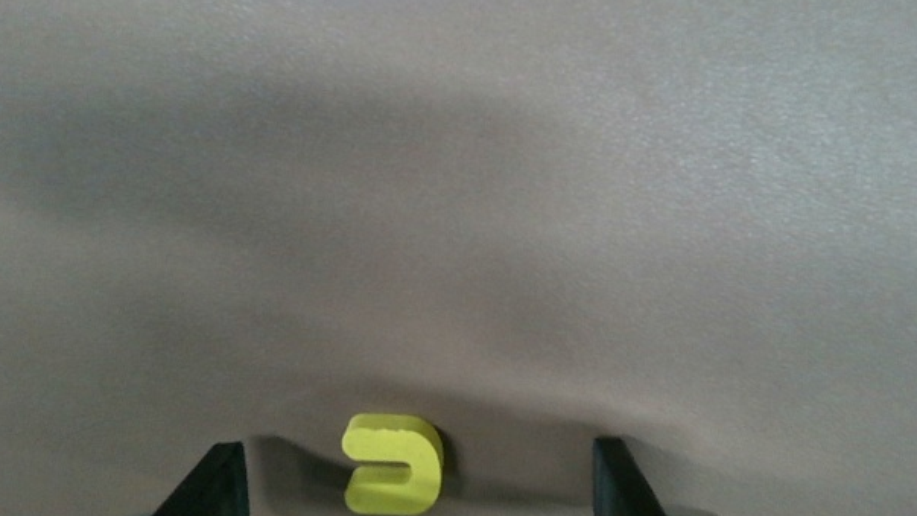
Distance from the claw tips to the small yellow letter seen at (393, 463) is estimated at 2 cm.
